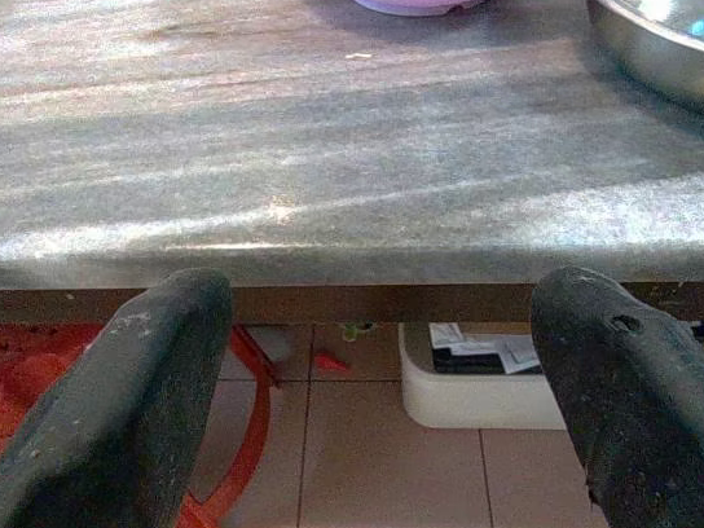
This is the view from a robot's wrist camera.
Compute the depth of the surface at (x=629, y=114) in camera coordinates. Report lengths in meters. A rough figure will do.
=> About 0.17 m
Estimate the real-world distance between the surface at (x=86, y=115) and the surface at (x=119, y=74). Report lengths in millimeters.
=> About 26 mm
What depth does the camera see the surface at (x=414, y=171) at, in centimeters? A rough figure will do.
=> About 16 cm
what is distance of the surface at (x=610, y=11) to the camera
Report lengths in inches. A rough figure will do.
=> About 6 in
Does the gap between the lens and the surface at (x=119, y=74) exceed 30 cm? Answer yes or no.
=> No
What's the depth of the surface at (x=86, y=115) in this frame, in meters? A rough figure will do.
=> About 0.19 m
